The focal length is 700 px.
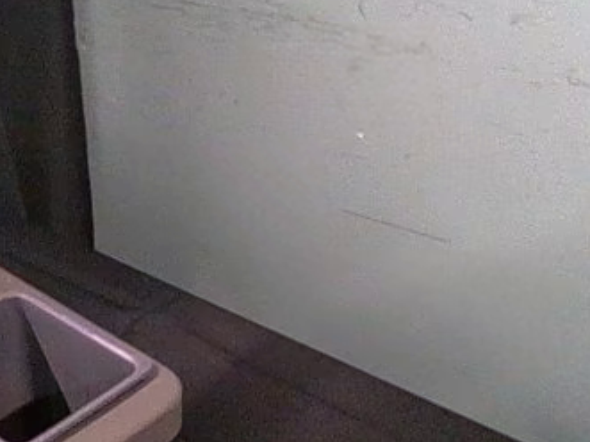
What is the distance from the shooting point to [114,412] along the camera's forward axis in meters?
0.182

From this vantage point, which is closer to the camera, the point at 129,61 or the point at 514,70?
the point at 514,70

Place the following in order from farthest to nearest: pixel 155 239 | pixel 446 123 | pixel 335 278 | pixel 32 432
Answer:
pixel 155 239, pixel 335 278, pixel 446 123, pixel 32 432

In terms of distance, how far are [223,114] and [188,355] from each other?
0.431m

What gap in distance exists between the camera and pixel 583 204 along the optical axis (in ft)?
2.174

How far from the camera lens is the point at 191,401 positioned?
42.8 centimetres

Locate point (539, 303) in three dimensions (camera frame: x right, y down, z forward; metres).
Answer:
(0.237, 0.082, 0.721)

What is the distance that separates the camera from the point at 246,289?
92.5 cm

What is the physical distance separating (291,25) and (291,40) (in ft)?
0.049

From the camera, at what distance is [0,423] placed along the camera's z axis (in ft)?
0.772

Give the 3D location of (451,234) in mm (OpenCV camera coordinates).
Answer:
(158, 14, 742)

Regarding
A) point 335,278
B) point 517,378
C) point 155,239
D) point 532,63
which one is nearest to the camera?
point 532,63

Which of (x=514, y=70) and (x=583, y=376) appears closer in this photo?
(x=514, y=70)

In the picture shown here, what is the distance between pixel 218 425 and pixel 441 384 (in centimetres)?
46.2

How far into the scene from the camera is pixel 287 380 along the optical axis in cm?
45.1

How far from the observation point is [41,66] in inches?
34.52

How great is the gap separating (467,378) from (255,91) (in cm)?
39.6

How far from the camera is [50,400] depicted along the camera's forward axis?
9.27 inches

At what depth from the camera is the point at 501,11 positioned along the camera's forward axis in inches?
25.08

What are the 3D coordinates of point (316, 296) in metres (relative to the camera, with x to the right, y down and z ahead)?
(0.024, 0.093, 0.868)

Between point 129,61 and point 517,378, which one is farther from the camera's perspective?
point 129,61

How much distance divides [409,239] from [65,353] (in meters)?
0.586

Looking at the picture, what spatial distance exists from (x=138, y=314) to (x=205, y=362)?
71 millimetres
